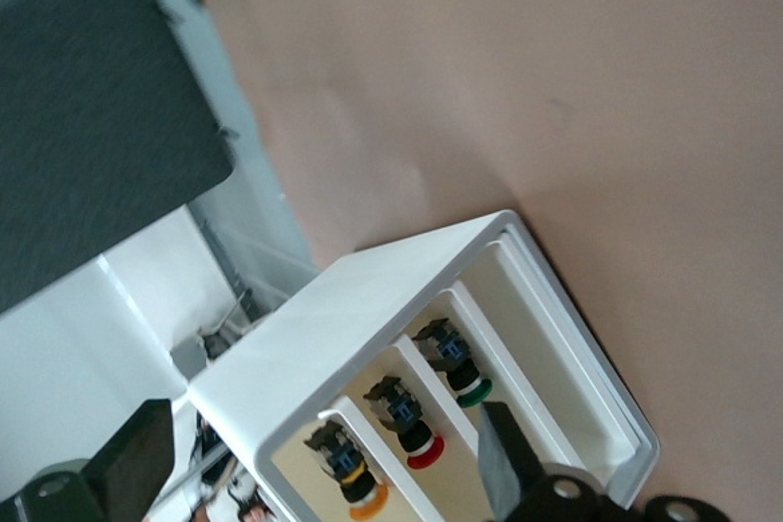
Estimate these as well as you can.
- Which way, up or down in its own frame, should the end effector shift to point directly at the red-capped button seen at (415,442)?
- down
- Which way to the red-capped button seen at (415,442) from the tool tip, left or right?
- right
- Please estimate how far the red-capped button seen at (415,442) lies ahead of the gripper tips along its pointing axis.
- about 10.9 in
